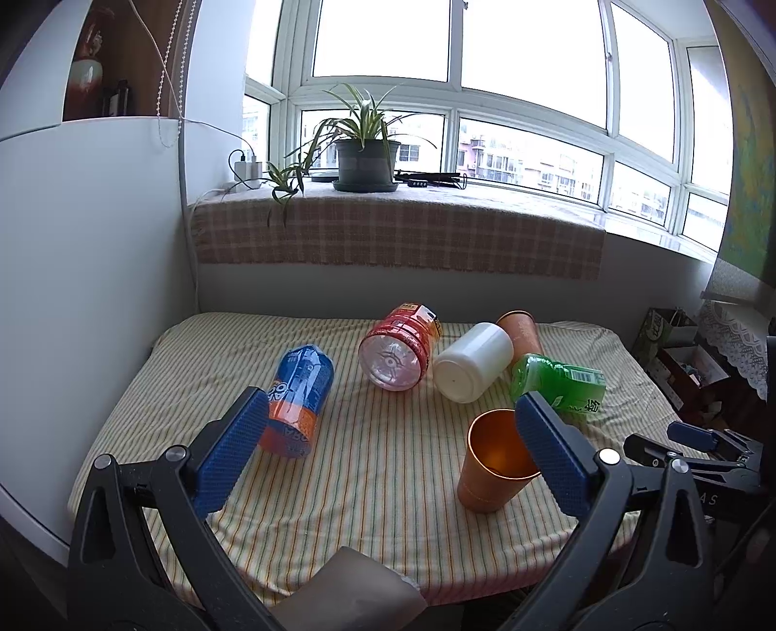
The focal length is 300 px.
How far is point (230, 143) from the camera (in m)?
0.616
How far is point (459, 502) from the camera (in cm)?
22.8
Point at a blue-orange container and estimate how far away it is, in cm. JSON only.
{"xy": [300, 389], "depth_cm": 27.7}
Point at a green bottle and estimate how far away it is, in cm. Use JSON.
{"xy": [575, 389], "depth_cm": 29.9}
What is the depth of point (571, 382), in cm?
30.0
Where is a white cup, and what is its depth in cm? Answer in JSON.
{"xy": [473, 362], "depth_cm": 31.5}
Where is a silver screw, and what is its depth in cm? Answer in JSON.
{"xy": [173, 454], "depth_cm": 5.7}
